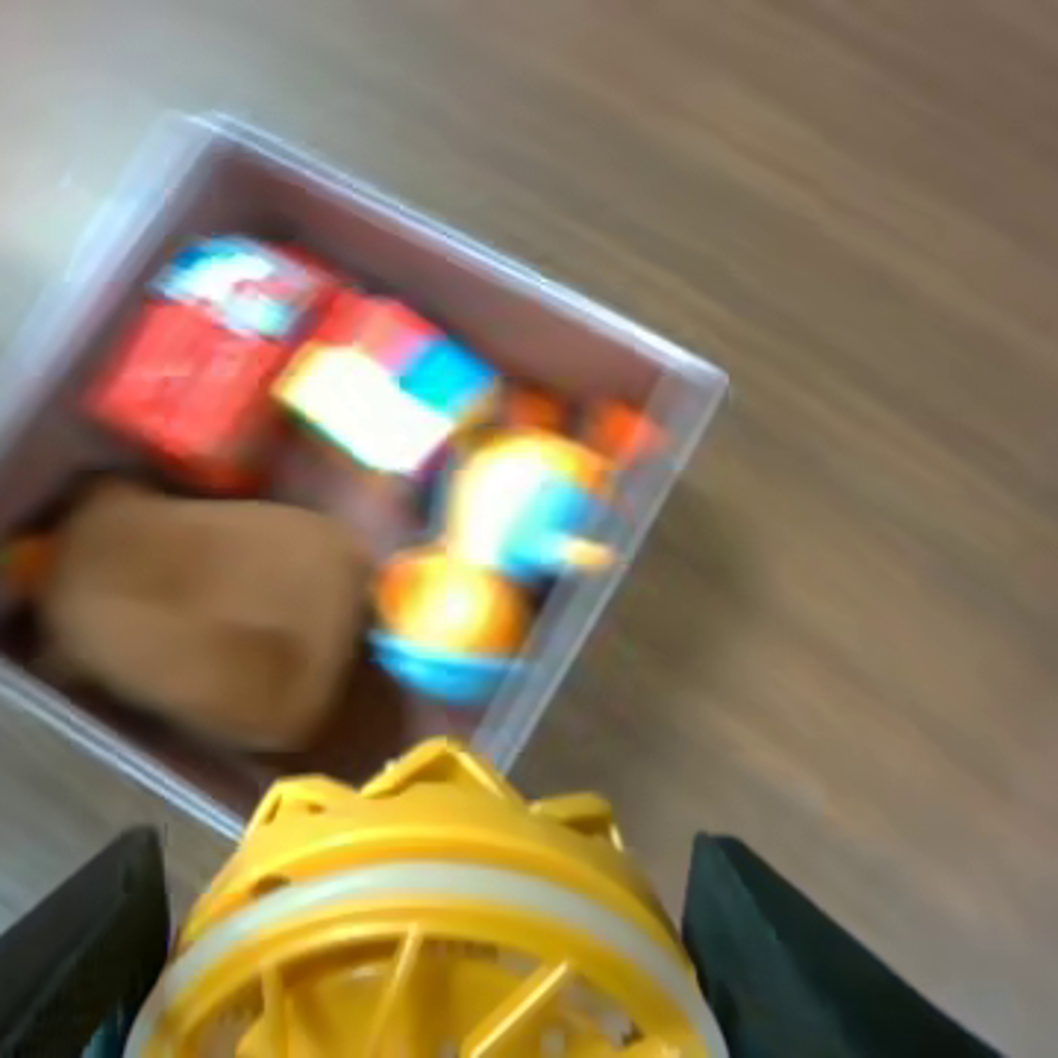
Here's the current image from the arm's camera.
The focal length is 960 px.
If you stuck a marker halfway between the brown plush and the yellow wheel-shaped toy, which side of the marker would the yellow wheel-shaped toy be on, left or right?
Right
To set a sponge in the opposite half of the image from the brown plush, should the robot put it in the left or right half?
Right
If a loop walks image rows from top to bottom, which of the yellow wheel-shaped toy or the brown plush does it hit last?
The yellow wheel-shaped toy
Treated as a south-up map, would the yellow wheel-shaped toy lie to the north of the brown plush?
Yes
